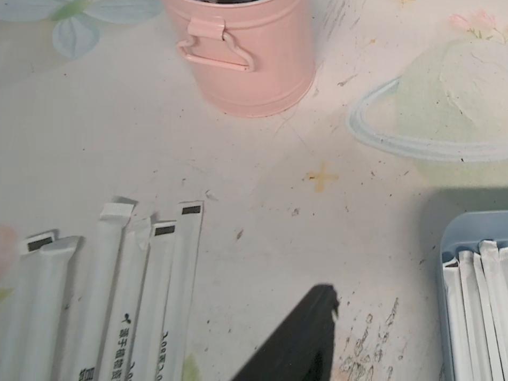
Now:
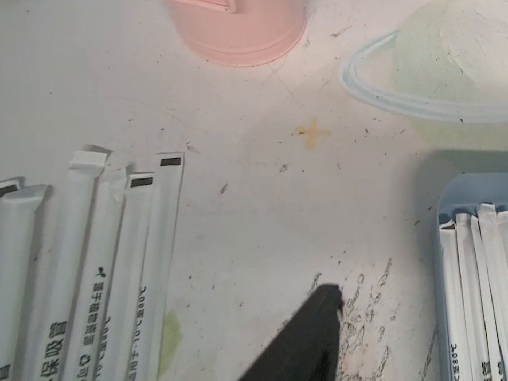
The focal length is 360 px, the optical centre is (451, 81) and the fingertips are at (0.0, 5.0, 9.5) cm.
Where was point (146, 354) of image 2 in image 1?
out of view
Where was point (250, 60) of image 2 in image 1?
[264, 111]
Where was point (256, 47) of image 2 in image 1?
[270, 99]
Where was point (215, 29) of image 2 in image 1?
[234, 84]
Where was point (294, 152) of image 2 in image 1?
[304, 196]
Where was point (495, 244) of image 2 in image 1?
[498, 281]
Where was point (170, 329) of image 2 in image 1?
[189, 373]
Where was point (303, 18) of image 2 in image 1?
[313, 70]
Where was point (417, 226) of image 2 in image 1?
[422, 265]
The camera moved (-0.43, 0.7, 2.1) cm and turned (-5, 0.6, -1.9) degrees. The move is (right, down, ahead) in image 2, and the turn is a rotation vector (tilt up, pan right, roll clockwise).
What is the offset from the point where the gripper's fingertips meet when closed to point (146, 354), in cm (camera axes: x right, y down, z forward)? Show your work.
Same point in image 1: out of view, so can't triangulate
Depth by eye ≈ 18.5 cm
Right of the camera ≈ -15.8 cm
Down from the camera ≈ 13.1 cm
From the fingertips = (right, down, depth) − fingertips = (-15.8, 13.1, 18.5) − (0.0, 5.0, 9.5) = (-15.8, 8.1, 9.0) cm
If I closed now, would that point be between the fingertips? no
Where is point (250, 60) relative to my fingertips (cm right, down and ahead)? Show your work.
Same point in image 1: (264, 111)
Lens distortion: small, but non-square pixels can throw off triangulation
Depth by eye ≈ 27.1 cm
Right of the camera = (x − centre x) × depth ÷ focal length = (250 − 451) × 27.1 ÷ 360 = -15.1 cm
Down from the camera = (y − centre y) × depth ÷ focal length = (60 − 81) × 27.1 ÷ 360 = -1.6 cm
From the fingertips = (right, down, depth) − fingertips = (-15.1, -1.6, 27.1) − (0.0, 5.0, 9.5) = (-15.1, -6.6, 17.6) cm
If I closed now, would that point be between the fingertips? no
